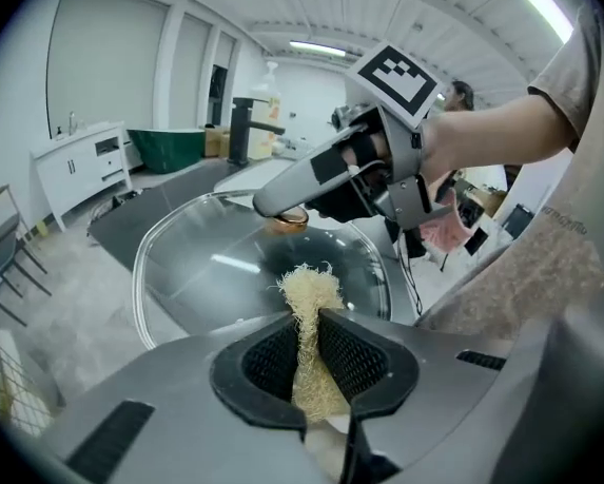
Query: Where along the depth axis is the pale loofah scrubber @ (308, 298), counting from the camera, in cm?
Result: roughly 10.0 centimeters
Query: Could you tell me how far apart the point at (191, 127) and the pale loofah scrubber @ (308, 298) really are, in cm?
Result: roughly 394.1 centimeters
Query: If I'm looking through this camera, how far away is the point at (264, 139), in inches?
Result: roughly 17.7 inches
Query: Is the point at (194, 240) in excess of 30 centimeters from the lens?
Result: no
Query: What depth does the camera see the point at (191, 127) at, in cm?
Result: roughly 239.8 centimeters
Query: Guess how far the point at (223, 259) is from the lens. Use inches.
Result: roughly 6.8 inches
